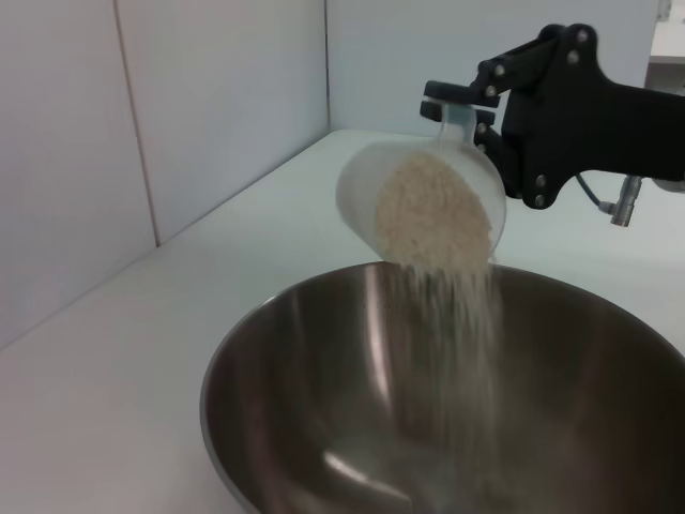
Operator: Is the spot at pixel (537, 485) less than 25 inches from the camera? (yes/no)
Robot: Yes
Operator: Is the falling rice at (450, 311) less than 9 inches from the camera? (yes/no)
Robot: No
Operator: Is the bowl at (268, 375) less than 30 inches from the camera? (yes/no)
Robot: Yes
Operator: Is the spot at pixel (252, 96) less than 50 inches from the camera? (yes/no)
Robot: Yes
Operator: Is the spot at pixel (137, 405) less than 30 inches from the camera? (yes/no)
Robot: Yes
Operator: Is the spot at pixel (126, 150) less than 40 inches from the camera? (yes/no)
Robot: Yes
